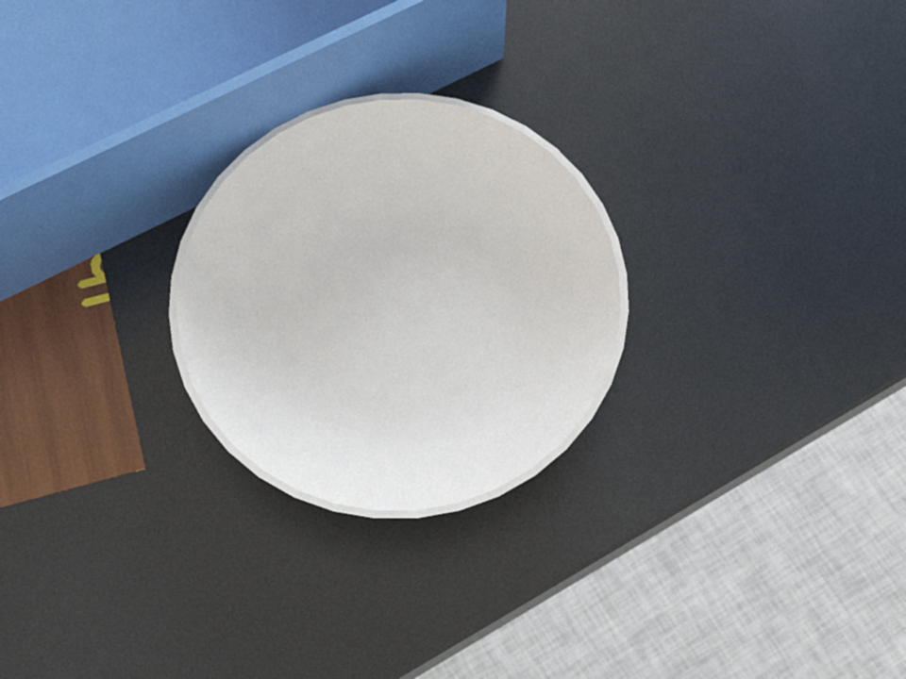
depth reading for the bowl located at (398, 306): 24.0 inches.
point (17, 405) depth (from camera): 23.5 inches.
point (563, 442) z-depth: 21.8 inches.
the bowl located at (398, 306) / point (759, 194) distance: 6.6 inches.
point (463, 69) z-depth: 25.4 inches.
Euclidean point (592, 399)–point (463, 69): 6.9 inches.
distance point (17, 405) to point (563, 442): 9.1 inches.
distance from camera to point (245, 127): 23.4 inches.
